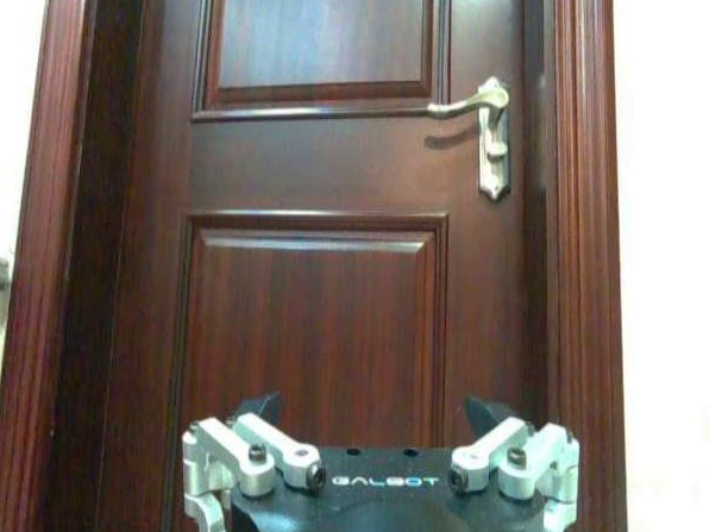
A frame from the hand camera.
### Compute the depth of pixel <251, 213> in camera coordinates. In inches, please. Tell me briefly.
About 25.5 in from the camera.

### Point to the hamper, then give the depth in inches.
I can't see the hamper here.

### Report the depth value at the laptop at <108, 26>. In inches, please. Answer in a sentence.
I don't see a laptop.

